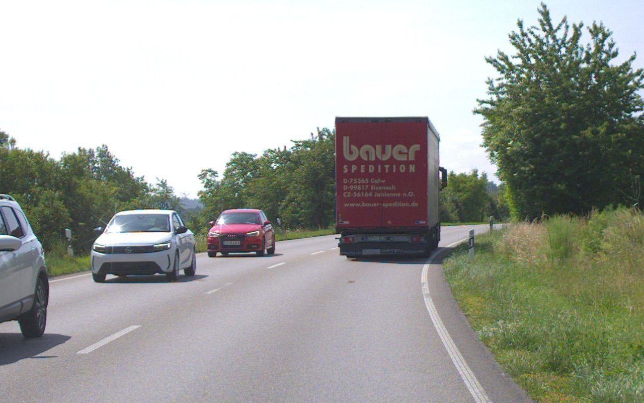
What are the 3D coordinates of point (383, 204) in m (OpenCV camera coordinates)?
(1.67, 0.08, 46.54)

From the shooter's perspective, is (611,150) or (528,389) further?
(611,150)

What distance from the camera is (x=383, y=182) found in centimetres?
4653

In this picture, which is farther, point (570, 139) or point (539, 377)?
point (570, 139)

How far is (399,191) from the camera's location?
46445 mm

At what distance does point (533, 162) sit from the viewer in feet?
226

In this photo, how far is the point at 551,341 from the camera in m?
18.1

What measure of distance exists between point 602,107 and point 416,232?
2162 centimetres

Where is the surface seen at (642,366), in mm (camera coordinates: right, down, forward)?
(2724, 1396, 14623)

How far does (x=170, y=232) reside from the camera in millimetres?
36049

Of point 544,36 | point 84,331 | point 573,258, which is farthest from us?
point 544,36

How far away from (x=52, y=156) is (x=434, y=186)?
20621 millimetres

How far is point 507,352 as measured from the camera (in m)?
17.9

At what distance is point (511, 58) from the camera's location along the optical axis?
69.7 m

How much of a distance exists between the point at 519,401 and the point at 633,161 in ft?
181

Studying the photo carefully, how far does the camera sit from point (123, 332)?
20.7 m

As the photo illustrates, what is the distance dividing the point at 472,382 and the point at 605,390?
189 cm

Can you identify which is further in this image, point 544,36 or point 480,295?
point 544,36

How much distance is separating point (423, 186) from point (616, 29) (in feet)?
84.1

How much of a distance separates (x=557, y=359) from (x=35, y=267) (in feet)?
20.5

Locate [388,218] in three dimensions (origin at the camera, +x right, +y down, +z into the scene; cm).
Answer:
(180, 47, 4655)

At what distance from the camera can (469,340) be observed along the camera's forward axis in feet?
64.1

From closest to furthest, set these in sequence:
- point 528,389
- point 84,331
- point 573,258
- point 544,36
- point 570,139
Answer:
point 528,389 → point 84,331 → point 573,258 → point 570,139 → point 544,36
